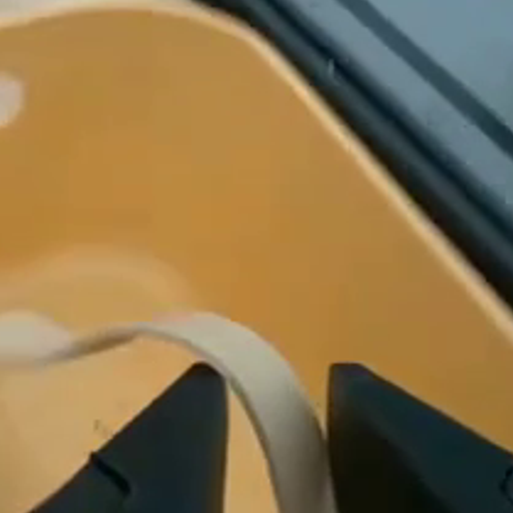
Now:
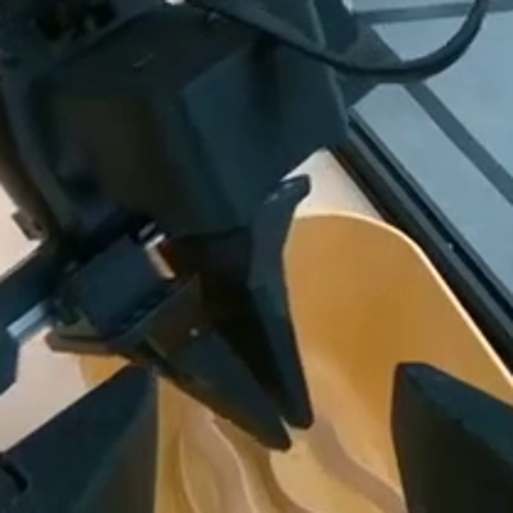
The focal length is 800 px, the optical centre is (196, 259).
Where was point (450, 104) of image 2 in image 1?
out of view
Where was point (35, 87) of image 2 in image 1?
moved
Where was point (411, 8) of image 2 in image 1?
out of view
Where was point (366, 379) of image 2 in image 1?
[210, 279]
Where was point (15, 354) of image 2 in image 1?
moved
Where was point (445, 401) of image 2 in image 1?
on the gripper
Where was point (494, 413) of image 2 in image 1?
on the gripper
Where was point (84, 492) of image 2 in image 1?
on the gripper
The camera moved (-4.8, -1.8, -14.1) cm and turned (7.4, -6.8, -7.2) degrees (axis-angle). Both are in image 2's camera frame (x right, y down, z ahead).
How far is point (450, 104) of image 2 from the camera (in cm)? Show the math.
In image 1: out of view, so can't triangulate
Depth by eye ≈ 207.4 cm
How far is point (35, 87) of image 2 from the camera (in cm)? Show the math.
In image 1: it moved, so can't triangulate
Depth by eye ≈ 19.5 cm
